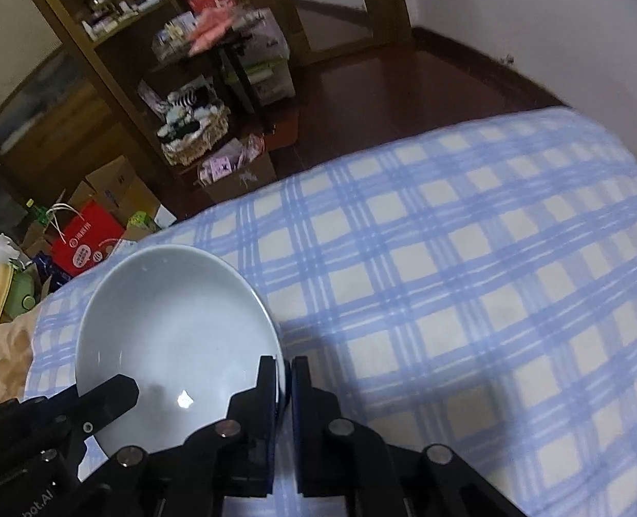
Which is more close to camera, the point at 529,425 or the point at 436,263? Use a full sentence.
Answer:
Checking the point at 529,425 against the point at 436,263, the one with less depth is the point at 529,425.
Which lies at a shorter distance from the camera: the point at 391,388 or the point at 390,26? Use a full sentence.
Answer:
Of the two, the point at 391,388 and the point at 390,26, the one nearest the camera is the point at 391,388.
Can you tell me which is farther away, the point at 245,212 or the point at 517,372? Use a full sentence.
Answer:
Of the point at 245,212 and the point at 517,372, the one farther from the camera is the point at 245,212.
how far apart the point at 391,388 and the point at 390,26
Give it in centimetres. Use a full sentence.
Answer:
The distance of the point at 391,388 from the point at 390,26 is about 199.1 centimeters.
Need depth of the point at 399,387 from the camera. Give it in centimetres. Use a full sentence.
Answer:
The point at 399,387 lies at roughly 18.1 centimeters from the camera.
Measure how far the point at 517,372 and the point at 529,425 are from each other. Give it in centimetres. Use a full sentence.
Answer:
In the real scene, the point at 517,372 and the point at 529,425 are separated by 3.6 centimeters, point to point.
